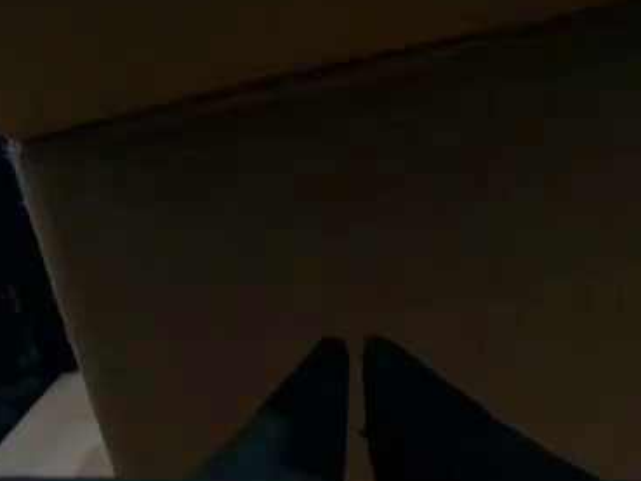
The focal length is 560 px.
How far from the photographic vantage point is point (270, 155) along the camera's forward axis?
18.2cm

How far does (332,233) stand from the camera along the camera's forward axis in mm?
185

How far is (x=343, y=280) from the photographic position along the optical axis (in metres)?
0.186

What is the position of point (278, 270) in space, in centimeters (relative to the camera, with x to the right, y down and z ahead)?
(-1.4, 1.0, 18.5)

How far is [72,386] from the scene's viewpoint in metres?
0.720

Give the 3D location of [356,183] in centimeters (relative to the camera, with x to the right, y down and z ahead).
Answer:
(1.1, -1.8, 18.4)

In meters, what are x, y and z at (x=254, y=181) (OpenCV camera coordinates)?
(-0.021, -0.019, 0.182)

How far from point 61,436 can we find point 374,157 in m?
0.545

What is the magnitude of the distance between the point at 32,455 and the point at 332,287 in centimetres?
50.7

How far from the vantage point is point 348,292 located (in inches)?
7.35

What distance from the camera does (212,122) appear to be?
176 mm

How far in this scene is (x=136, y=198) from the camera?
0.175 metres

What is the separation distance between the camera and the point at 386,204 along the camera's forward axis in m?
0.185

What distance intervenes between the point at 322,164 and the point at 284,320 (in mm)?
52

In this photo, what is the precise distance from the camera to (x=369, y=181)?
184mm
